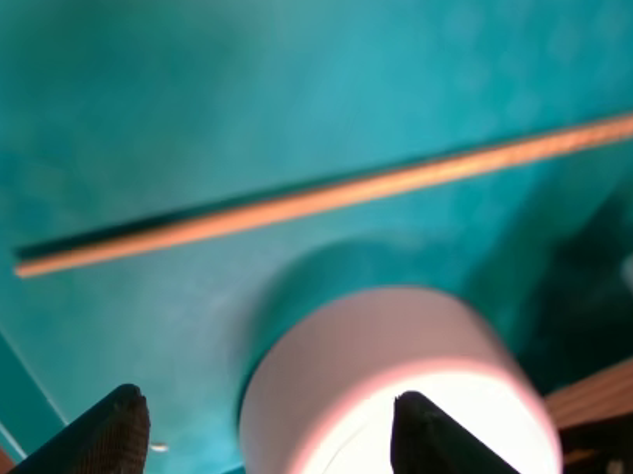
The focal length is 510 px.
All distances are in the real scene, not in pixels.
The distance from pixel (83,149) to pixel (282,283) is 8 centimeters.
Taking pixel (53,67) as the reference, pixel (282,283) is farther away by 5 centimeters.
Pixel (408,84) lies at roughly 17 centimeters from the camera.
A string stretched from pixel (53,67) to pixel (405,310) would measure 14 centimeters.
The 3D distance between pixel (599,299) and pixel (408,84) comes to 14 centimeters.
